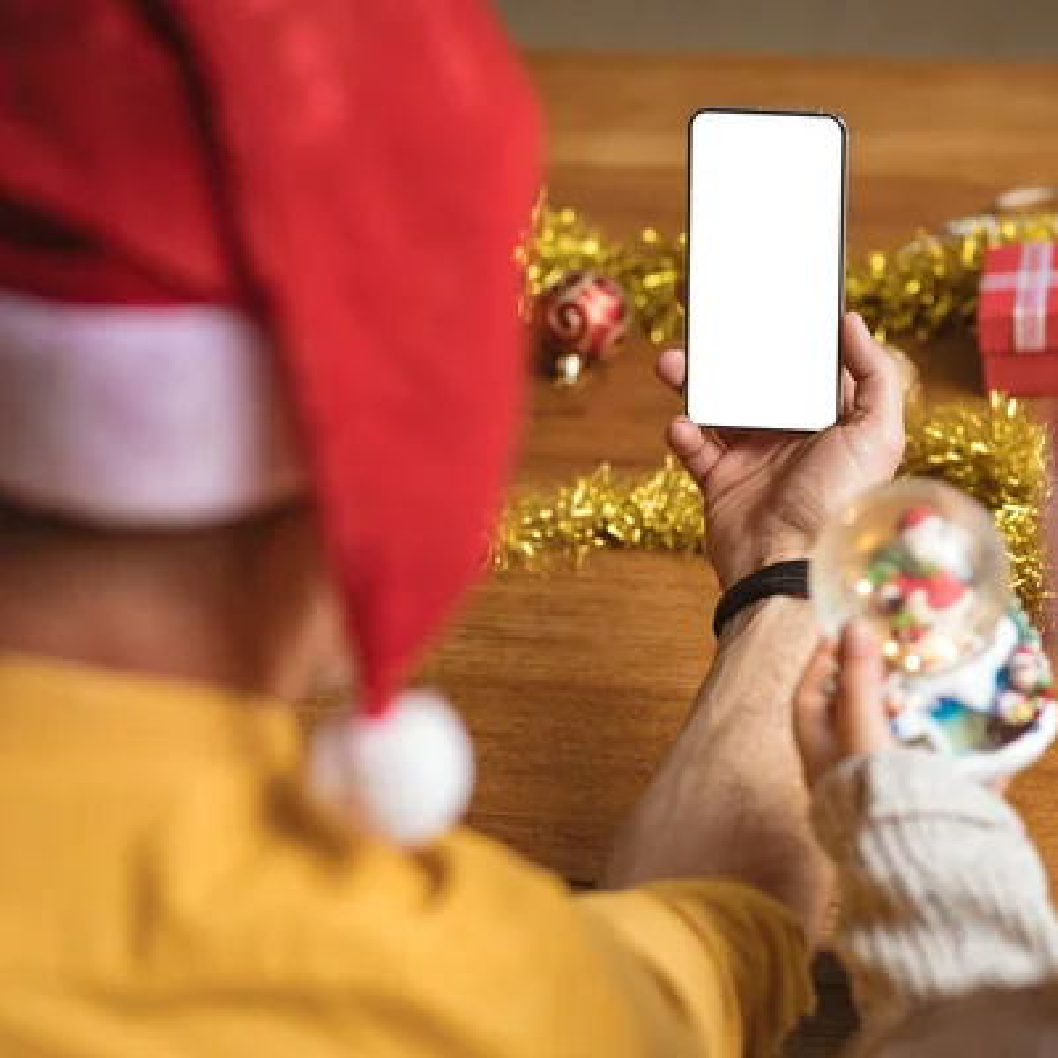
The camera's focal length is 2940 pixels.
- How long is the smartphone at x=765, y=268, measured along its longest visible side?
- 153 millimetres.
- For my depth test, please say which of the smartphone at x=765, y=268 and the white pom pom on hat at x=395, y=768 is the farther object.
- The smartphone.
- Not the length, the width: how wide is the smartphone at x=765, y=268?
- 74 millimetres.
